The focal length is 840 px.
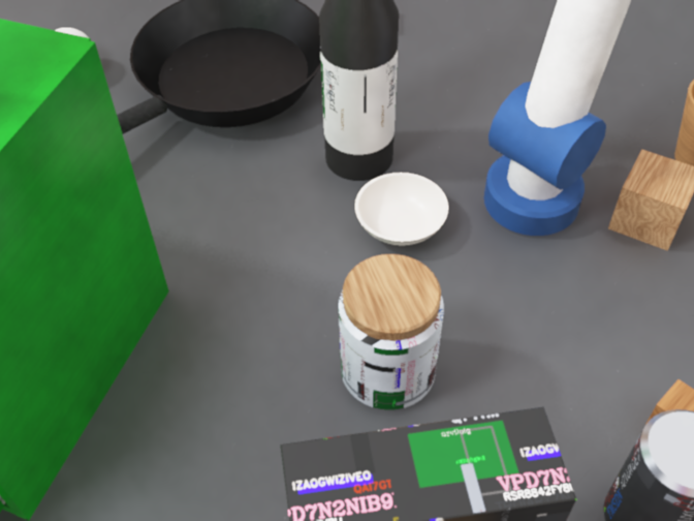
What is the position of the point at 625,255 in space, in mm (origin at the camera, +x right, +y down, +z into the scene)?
(276, -5, 847)

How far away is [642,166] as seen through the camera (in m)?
0.839

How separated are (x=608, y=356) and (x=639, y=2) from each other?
0.561 m

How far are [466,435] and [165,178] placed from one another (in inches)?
21.36

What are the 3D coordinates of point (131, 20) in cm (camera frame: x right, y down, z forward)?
(-29.0, -32.4, 111.3)

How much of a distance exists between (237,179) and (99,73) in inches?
12.70

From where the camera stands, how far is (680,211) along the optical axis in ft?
2.650

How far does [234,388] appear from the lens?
75.5 cm

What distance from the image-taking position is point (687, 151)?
900mm

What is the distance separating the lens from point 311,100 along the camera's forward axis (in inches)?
39.47

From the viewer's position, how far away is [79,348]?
0.684 metres

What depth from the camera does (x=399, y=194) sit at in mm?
890

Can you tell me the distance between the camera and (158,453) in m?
0.716

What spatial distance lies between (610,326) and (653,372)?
0.188ft

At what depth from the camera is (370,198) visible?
0.879m

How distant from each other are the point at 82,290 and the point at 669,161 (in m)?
0.574

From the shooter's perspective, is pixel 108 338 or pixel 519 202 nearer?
pixel 108 338

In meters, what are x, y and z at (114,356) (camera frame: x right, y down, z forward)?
(-0.211, 0.087, 0.748)

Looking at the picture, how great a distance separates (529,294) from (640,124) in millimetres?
285
